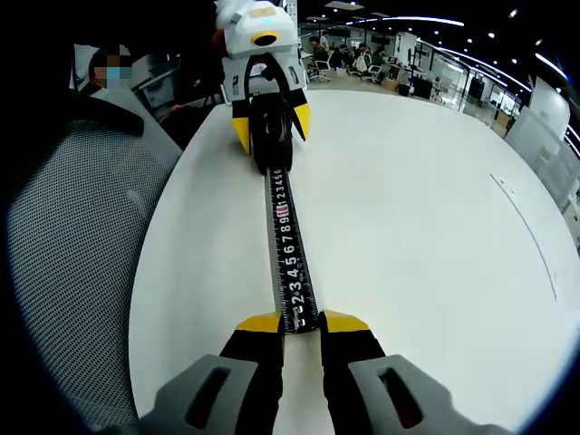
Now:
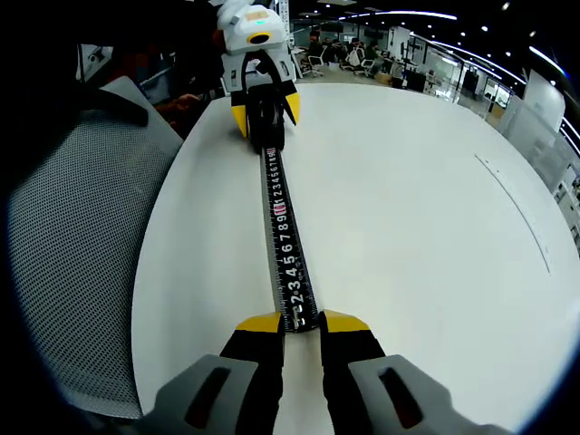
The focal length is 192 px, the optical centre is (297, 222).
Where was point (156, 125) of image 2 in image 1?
[153, 134]
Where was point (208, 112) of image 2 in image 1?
[209, 122]
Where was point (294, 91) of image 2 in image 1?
[303, 101]
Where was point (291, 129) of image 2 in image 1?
[299, 144]
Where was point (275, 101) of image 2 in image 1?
[282, 114]
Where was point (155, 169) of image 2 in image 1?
[152, 181]
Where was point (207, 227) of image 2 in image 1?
[204, 255]
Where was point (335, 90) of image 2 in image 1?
[344, 97]
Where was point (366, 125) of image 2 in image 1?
[377, 138]
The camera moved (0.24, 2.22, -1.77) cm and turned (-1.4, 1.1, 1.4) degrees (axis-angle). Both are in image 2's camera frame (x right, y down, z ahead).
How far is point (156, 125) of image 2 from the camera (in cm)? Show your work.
In image 1: (153, 134)
Lens distortion: too large to triangulate
Depth by eye ≈ 24.0 cm
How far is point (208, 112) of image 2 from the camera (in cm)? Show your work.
In image 1: (209, 122)
Lens distortion: too large to triangulate
Depth by eye ≈ 39.3 cm
